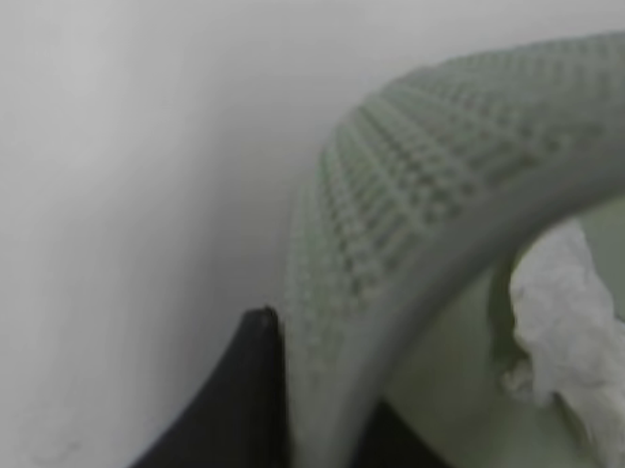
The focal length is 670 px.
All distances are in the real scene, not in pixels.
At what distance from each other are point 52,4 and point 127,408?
13.6 cm

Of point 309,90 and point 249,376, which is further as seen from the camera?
point 309,90

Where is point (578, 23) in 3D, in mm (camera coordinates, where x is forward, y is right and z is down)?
(220, 86, -68)

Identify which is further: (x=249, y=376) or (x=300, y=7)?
(x=300, y=7)

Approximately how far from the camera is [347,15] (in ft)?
0.67

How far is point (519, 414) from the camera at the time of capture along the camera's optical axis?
0.20 m

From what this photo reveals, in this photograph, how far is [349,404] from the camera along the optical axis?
0.09 metres

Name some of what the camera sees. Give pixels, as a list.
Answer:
- basket wall (435, 140)

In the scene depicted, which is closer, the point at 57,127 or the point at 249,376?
the point at 249,376

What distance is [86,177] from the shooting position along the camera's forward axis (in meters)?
0.21

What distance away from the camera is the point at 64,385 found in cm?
22.7

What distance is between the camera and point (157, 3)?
19.7 cm

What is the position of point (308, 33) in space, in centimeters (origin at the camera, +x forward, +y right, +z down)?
(20.6, -0.1, -6.3)

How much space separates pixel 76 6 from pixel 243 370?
0.473 feet

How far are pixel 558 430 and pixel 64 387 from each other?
15.5cm

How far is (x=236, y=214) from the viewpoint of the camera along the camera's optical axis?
22.3 centimetres

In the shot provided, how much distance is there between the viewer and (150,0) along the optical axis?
0.643 ft

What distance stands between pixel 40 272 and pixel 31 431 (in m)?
0.05
